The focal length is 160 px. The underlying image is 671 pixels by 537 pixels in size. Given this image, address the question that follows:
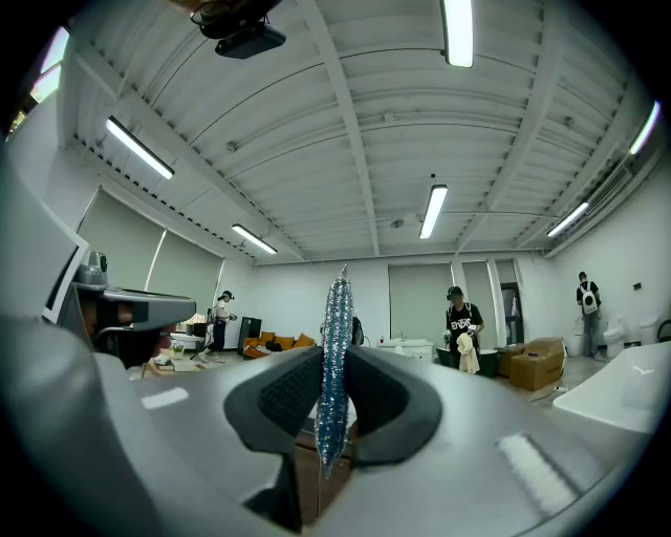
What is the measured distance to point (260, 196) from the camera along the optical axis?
2.08m

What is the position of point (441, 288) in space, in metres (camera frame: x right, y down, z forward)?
(2.270, 0.424, 3.003)

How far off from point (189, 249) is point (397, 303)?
4.76 metres

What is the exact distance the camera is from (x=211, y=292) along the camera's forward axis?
3307 mm

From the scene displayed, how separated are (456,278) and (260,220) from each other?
4.01 meters

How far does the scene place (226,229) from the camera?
292.0cm

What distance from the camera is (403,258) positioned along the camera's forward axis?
3377mm

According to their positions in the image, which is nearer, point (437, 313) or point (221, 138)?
point (221, 138)

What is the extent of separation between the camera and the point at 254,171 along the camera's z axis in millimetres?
1653

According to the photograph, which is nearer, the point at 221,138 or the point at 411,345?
the point at 221,138

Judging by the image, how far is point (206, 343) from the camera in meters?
2.74

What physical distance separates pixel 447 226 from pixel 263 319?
465.4 cm

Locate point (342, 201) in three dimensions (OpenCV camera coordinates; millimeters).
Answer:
(100, -960, 2165)

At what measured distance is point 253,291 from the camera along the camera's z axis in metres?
4.25

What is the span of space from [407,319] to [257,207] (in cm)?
347.0

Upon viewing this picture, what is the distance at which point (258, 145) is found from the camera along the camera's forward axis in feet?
4.33

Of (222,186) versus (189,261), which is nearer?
(222,186)
